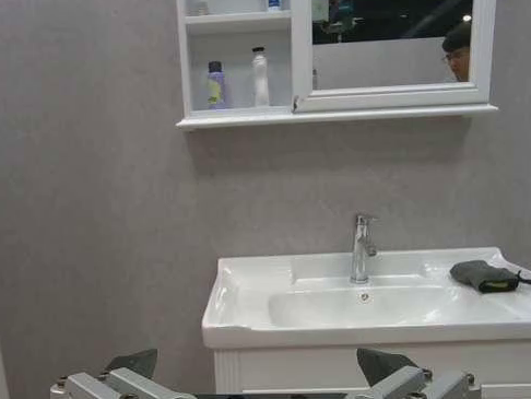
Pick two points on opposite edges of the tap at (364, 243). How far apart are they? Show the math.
Real span ~ 18.9 cm
Edges: (361, 283), (367, 214)
Apparent span = sqrt((367 - 361)**2 + (283 - 214)**2) = 69 px
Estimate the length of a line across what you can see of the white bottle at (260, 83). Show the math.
Real span ~ 14.4 cm
Edges: (259, 47), (262, 105)
Apparent span = sqrt((262 - 259)**2 + (105 - 47)**2) = 58 px
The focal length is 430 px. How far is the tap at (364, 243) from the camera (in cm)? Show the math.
Depth = focal length * real span / apparent span = 430 * 18.9 / 69 = 117.8 cm
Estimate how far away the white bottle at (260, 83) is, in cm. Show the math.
Depth = focal length * real span / apparent span = 430 * 14.4 / 58 = 106.8 cm
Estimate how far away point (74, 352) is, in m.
1.33
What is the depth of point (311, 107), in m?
1.04
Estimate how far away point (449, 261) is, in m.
1.19
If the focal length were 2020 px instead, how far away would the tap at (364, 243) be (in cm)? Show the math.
Depth = focal length * real span / apparent span = 2020 * 18.9 / 69 = 553.3 cm
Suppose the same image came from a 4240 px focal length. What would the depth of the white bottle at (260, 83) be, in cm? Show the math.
Depth = focal length * real span / apparent span = 4240 * 14.4 / 58 = 1052.7 cm
